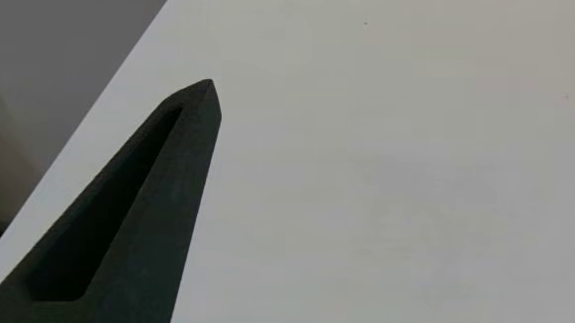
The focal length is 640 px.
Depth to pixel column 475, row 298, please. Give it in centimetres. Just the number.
32.2
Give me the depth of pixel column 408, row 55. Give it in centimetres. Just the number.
48.3
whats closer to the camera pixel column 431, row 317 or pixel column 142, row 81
pixel column 431, row 317
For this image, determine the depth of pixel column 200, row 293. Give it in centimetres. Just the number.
34.8
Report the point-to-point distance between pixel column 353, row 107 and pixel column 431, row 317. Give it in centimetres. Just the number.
17.3
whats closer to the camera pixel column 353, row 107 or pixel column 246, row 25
pixel column 353, row 107
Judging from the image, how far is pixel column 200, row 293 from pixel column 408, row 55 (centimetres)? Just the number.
24.3
